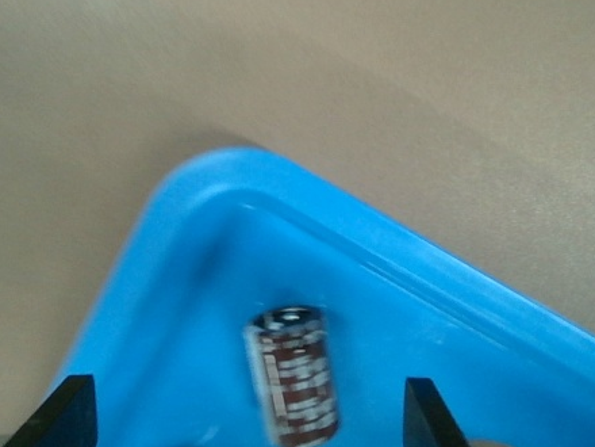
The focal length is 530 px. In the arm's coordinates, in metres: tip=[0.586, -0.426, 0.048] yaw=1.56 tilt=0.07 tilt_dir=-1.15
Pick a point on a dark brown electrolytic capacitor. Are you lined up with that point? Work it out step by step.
Dark brown electrolytic capacitor: at (292, 375)
Where the gripper would land: (258, 374)
Offset right in the picture ≈ 0.012 m
Offset up in the picture ≈ 0.000 m
Picture right, in the arm's axes = (cos(yaw), sin(yaw)) = (cos(1.56), sin(1.56)) = (0.011, 1.000)
Picture up, in the arm's axes = (-sin(yaw), cos(yaw)) = (-1.000, 0.011)
Move = offset right × picture right + offset up × picture up = 0.012 × (0.011, 1.000) + 0.000 × (-1.000, 0.011) = (0.000, 0.012) m
Goal = tip + move = (0.586, -0.426) + (0.000, 0.012) = (0.586, -0.414) m
Distance to move = √(0.000² + 0.012²) = 0.012 m
Lined up (within 0.02 m)? 0.012 < 0.02, so yes
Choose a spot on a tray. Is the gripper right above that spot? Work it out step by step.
Tray: at (198, 243)
Where the gripper would land: (258, 374)
Offset right in the picture ≈ -0.023 m
Offset up in the picture ≈ 0.045 m
Picture right, in the arm's axes = (cos(yaw), sin(yaw)) = (cos(1.56), sin(1.56)) = (0.011, 1.000)
Picture up, in the arm's axes = (-sin(yaw), cos(yaw)) = (-1.000, 0.011)
Move = offset right × picture right + offset up × picture up = -0.023 × (0.011, 1.000) + 0.045 × (-1.000, 0.011) = (-0.045, -0.023) m
Goal = tip + move = (0.586, -0.426) + (-0.045, -0.023) = (0.541, -0.449) m
Distance to move = √((-0.045)² + (-0.023)²) = 0.051 m
Lined up (within 0.02 m)? 0.051 ≥ 0.02, so no
